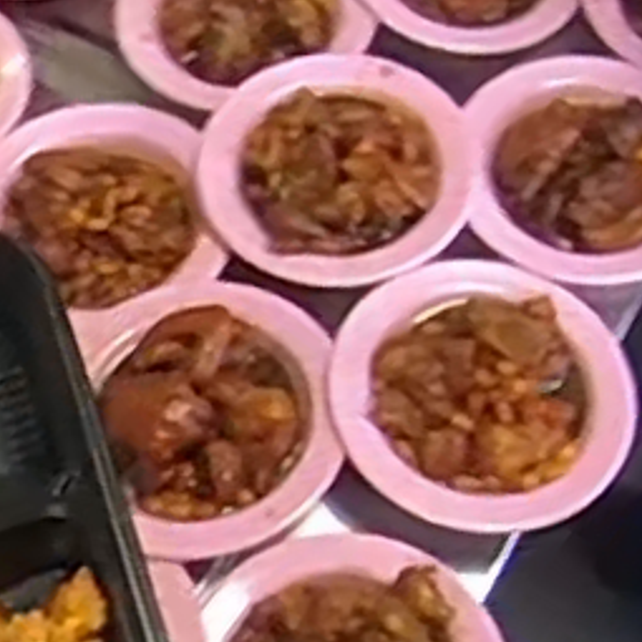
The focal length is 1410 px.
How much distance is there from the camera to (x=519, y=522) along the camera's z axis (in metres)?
0.66

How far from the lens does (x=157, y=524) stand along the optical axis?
2.152 feet

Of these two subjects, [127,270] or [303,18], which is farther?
[303,18]

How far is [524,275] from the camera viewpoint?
0.73 m

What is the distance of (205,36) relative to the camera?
802 mm

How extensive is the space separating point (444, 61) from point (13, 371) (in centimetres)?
40.8

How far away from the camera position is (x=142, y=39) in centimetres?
81.9

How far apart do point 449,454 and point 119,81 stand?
0.30m

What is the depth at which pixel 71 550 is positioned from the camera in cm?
43.7

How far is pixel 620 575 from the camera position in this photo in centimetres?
143.6

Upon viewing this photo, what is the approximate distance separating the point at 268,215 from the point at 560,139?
161 millimetres

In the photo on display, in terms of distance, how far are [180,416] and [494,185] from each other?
22.2cm

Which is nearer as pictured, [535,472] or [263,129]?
[535,472]

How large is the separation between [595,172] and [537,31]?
0.355ft

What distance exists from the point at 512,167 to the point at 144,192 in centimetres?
19.8

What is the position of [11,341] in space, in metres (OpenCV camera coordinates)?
(-0.101, 0.006, 0.467)

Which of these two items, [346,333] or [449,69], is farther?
[449,69]

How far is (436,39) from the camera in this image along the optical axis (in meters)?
0.82

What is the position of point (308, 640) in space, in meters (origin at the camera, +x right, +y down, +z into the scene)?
(-0.005, 0.141, 0.627)

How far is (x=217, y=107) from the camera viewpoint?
0.79 meters

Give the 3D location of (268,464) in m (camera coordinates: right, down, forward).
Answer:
(-0.025, 0.068, 0.674)
